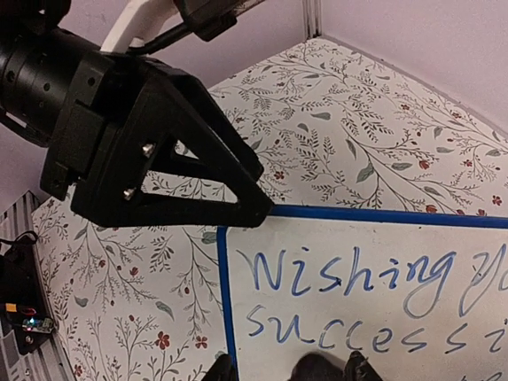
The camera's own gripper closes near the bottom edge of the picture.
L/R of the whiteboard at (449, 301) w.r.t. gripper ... right
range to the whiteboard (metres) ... 0.158
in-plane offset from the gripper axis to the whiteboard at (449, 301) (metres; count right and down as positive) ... (0.098, 0.030)
